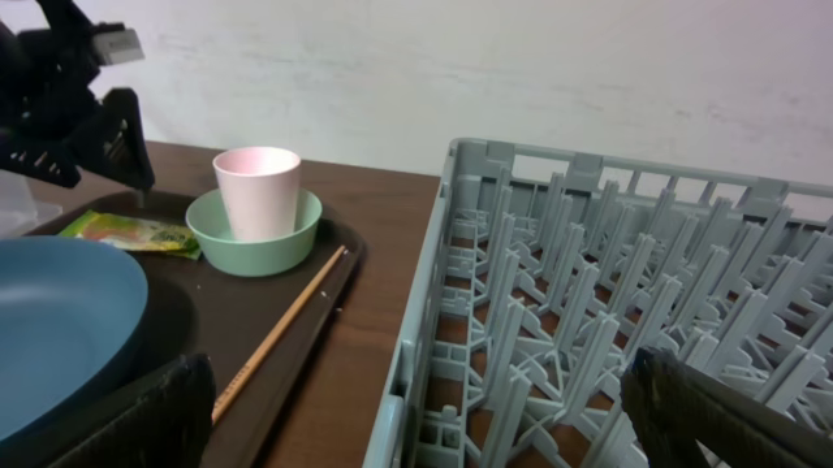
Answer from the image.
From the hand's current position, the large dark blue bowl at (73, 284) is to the left.
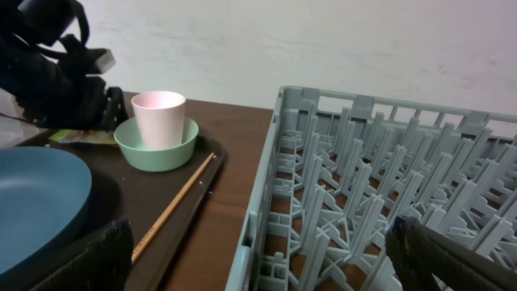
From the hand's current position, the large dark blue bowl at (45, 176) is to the left.
